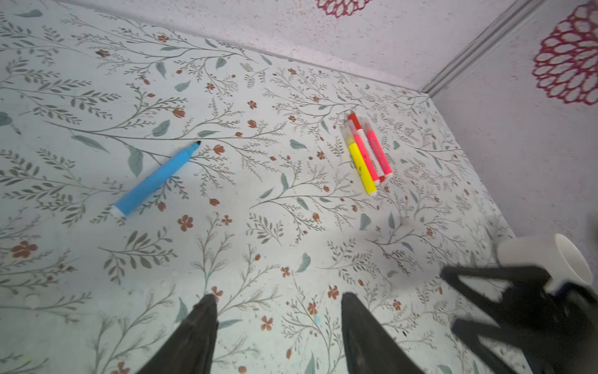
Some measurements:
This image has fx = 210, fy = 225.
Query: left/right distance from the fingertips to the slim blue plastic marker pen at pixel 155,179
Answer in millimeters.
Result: Left by 138 millimeters.
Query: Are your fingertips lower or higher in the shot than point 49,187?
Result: Lower.
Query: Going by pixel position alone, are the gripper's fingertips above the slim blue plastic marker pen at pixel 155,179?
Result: No.
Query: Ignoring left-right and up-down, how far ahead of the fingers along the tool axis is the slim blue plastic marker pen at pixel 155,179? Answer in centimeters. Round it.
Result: 15 centimeters.
